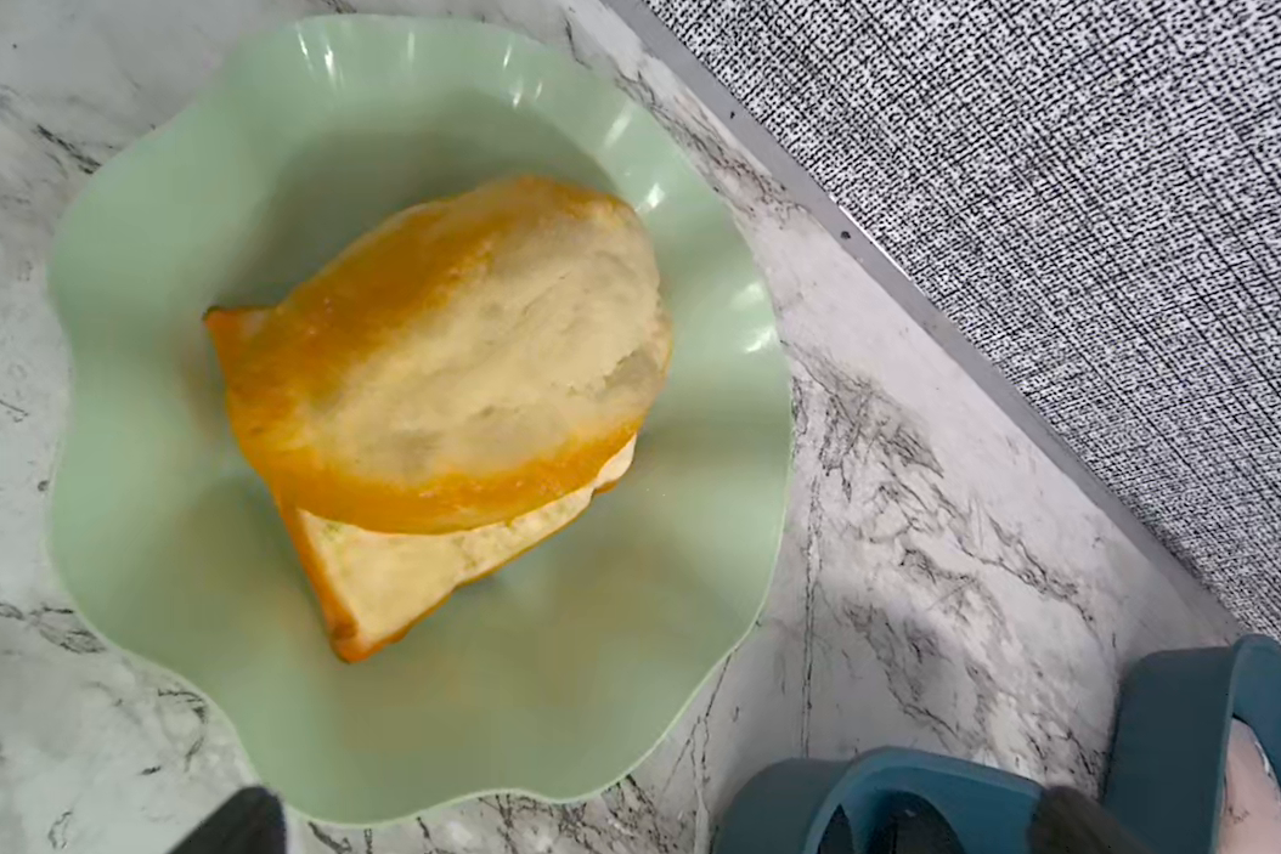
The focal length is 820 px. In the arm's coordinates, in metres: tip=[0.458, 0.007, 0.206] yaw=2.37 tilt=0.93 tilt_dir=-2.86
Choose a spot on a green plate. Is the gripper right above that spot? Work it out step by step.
Green plate: at (353, 114)
Where the gripper would land: (327, 720)
Error right in the image ≈ -0.012 m (measured parallel to the ground, though from here the point appears right of the landing spot)
Error up in the image ≈ 0.166 m
Image right, in the arm's axes = (cos(yaw), sin(yaw)) = (cos(2.37), sin(2.37)) = (-0.717, 0.697)
Image up, in the arm's axes = (-sin(yaw), cos(yaw)) = (-0.697, -0.717)
Move = error right × image right + error up × image up = -0.012 × (-0.717, 0.697) + 0.166 × (-0.697, -0.717) = (-0.107, -0.127) m
Target = tip + move = (0.458, 0.007) + (-0.107, -0.127) = (0.351, -0.120) m
Distance to move = √((-0.107)² + (-0.127)²) = 0.166 m
Lined up (within 0.02 m)? 0.166 ≥ 0.02, so no
